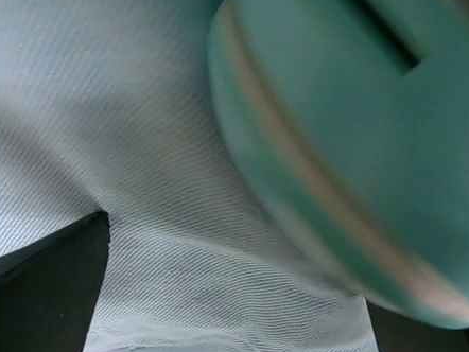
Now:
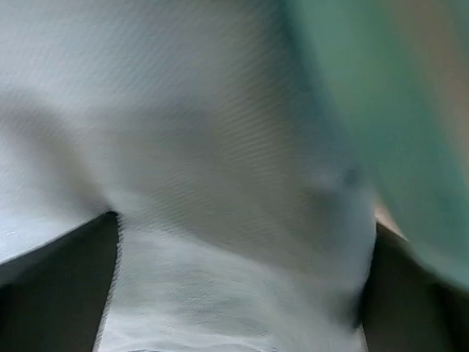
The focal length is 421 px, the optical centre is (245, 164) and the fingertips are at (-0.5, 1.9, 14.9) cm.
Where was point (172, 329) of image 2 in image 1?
[154, 324]
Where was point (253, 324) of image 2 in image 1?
[232, 315]
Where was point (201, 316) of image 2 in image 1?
[184, 310]
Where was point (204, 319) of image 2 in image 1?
[186, 313]
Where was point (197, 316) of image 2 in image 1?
[181, 310]
